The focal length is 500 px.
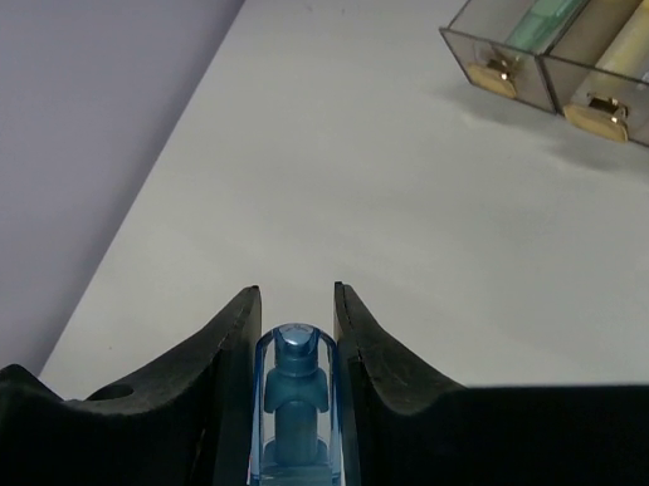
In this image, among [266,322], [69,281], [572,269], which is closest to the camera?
[572,269]

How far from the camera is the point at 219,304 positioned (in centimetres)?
45.6

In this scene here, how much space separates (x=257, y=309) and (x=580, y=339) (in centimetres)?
22.7

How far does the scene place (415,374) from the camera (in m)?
0.08

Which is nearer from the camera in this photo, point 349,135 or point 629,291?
point 629,291

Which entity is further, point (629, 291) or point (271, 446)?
point (629, 291)

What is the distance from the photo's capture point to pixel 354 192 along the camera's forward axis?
1.362 feet

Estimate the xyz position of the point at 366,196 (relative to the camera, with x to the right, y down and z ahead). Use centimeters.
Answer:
(3.4, -3.8, 40.7)

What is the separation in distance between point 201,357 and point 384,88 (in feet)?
1.27

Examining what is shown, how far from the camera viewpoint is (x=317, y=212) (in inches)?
16.92

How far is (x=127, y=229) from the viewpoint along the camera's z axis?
0.59m

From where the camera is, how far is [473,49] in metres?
0.33

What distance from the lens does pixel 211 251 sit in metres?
0.49

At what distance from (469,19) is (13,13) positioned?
1.436ft

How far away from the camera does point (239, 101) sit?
55.3 centimetres

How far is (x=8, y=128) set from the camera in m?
0.51

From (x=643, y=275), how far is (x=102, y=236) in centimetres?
56.6

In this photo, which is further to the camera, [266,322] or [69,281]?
[69,281]

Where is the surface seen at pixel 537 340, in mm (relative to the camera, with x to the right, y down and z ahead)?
(127, 58, 298)

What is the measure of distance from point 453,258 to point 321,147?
174 millimetres

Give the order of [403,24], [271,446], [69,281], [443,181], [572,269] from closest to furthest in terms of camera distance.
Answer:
[271,446]
[572,269]
[443,181]
[403,24]
[69,281]

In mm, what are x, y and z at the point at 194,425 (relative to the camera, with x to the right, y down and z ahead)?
(-18, 25, 67)

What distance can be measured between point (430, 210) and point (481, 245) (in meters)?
0.05
